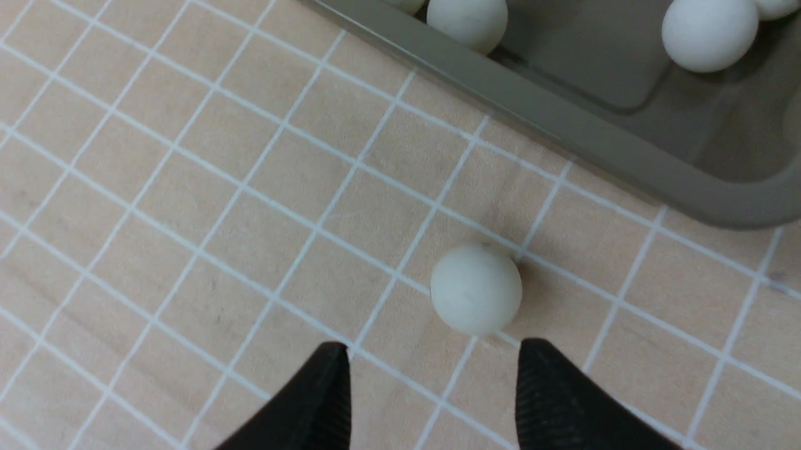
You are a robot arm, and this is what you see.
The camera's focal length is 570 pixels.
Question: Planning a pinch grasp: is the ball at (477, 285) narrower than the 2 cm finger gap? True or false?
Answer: False

